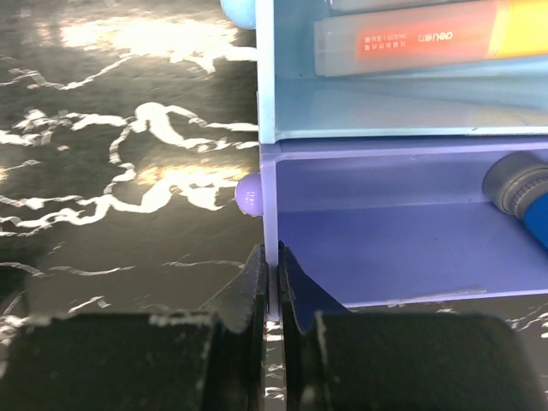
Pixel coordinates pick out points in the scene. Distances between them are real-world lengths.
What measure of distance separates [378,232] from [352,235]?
1.4 cm

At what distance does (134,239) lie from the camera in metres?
0.21

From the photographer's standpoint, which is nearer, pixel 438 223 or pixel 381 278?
pixel 381 278

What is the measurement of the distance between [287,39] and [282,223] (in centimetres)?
9.2

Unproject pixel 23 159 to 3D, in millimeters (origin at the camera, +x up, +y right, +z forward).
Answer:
(27, -138, 180)

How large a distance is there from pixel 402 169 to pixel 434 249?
0.150ft

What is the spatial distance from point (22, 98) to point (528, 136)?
0.710ft

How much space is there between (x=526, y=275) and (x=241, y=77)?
0.543ft

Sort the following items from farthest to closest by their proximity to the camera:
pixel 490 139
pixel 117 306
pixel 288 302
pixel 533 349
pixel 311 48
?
pixel 533 349
pixel 117 306
pixel 311 48
pixel 490 139
pixel 288 302

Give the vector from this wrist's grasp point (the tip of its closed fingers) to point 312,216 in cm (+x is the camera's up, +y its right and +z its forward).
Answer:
(1.5, 2.2, 4.2)

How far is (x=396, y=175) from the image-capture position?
0.18 metres

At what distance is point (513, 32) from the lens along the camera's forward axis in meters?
0.13

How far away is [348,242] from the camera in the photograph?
176mm

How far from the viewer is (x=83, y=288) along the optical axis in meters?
0.23

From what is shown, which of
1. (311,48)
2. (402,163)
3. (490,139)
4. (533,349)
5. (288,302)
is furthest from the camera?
(533,349)

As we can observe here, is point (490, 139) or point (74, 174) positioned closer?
point (490, 139)

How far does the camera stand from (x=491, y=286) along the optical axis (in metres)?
0.15

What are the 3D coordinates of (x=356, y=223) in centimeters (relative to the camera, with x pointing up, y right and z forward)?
(-0.8, 4.4, 18.6)

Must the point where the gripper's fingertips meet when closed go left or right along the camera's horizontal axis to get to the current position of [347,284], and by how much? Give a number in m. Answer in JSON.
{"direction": "right", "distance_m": 0.034}

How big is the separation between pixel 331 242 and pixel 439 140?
8.4 centimetres

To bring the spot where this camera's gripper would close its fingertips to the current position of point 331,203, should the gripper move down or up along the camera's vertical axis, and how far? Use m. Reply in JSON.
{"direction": "up", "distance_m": 0.023}

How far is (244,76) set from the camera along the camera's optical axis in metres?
0.16

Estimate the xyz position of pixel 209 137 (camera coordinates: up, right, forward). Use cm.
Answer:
(3.8, -3.6, 17.8)

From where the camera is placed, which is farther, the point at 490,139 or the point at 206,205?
the point at 206,205

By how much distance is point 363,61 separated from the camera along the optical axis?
0.465 ft

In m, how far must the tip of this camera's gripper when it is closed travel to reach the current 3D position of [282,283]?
0.05

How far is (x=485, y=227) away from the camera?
0.591ft
